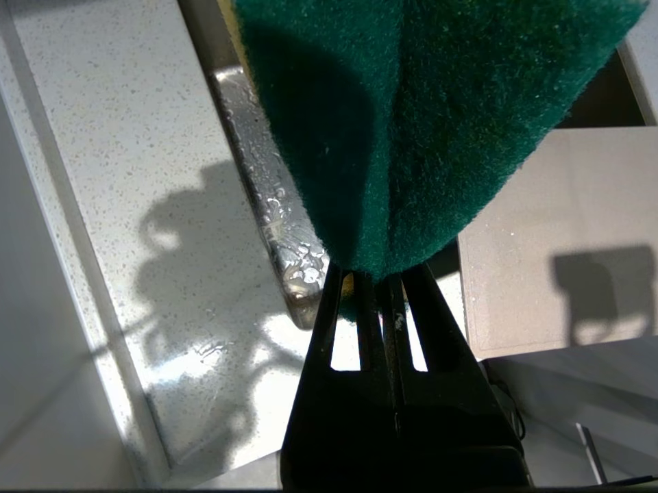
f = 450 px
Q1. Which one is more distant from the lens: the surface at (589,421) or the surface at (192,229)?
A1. The surface at (589,421), I'd say.

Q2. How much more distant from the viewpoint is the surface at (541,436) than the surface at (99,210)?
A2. Estimated 71.3 centimeters.

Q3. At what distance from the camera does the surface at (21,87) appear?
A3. 33.6 centimeters, roughly.

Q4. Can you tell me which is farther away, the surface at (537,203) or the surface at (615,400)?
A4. The surface at (615,400) is the more distant one.

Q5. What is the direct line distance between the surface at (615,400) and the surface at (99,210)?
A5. They're about 86.0 centimeters apart.

